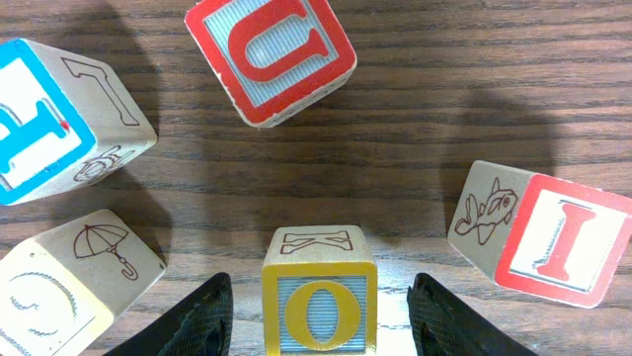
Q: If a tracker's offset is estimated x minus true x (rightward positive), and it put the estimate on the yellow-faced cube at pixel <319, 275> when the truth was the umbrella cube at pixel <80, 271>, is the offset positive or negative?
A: Positive
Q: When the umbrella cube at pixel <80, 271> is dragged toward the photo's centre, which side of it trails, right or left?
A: Left
